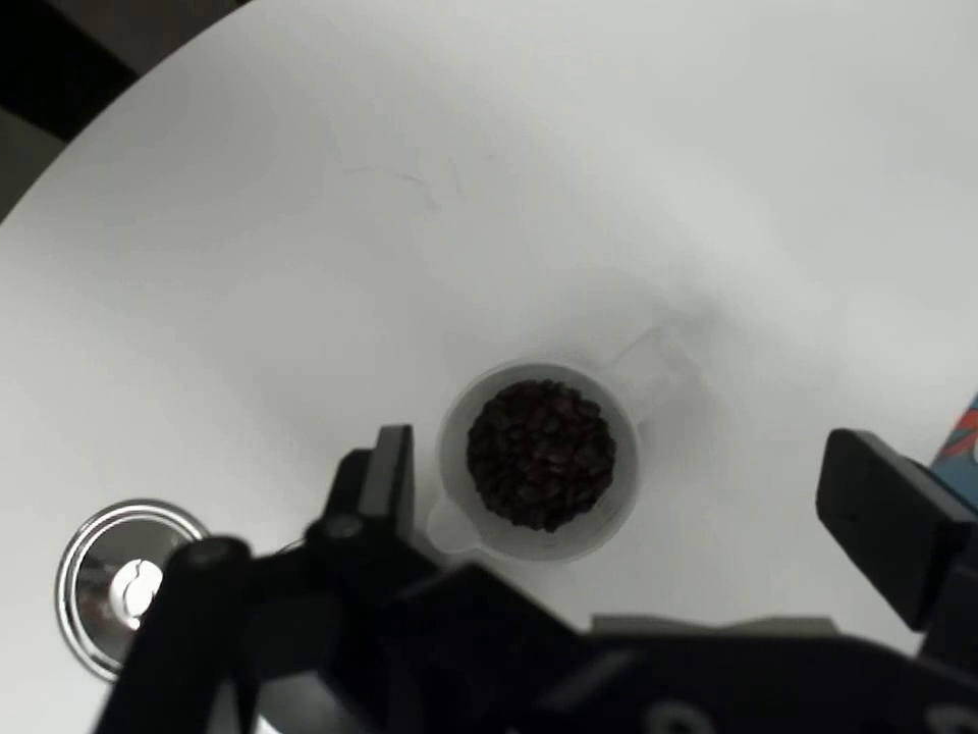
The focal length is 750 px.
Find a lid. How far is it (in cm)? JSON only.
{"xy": [121, 546], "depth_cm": 41.5}
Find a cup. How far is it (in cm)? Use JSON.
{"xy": [651, 370], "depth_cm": 38.8}
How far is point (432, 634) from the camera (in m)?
0.089
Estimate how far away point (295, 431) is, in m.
0.410
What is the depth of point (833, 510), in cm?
15.7
